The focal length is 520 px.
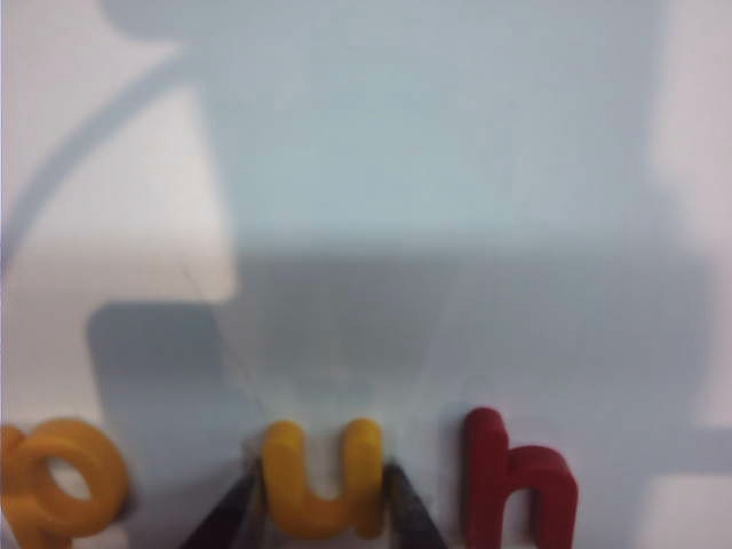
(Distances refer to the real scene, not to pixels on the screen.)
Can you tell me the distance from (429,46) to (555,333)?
0.171 feet

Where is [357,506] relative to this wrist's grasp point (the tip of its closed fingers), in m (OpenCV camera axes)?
(0.006, 0.007, 0.003)

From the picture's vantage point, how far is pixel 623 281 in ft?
0.289

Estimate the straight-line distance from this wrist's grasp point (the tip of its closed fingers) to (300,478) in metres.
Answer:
0.004

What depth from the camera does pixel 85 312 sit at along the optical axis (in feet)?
0.297

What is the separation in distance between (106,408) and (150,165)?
0.155 ft

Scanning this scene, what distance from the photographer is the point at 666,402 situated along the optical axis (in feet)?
0.316

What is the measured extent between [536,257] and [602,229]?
1.1 cm

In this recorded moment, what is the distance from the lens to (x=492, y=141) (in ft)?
0.263

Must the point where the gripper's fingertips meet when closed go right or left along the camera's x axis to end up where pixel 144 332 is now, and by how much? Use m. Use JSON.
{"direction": "left", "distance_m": 0.031}

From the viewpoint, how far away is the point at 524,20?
0.074m

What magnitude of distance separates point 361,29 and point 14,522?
0.359 ft

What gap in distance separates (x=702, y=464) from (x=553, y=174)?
0.067m

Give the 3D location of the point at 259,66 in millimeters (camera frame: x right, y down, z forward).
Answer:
(-17, -30, 77)

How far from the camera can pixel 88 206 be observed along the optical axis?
0.275 ft

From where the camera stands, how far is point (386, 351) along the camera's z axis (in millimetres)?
93

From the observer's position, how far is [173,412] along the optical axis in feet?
0.320

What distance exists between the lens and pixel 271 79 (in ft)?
0.253

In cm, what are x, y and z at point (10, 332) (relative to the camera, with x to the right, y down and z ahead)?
(-6.4, 1.0, 9.2)

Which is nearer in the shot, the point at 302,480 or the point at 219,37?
the point at 219,37

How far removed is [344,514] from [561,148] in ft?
0.249

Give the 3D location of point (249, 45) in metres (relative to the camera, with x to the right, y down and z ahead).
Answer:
(-0.018, -0.033, 0.076)

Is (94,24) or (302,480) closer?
(94,24)
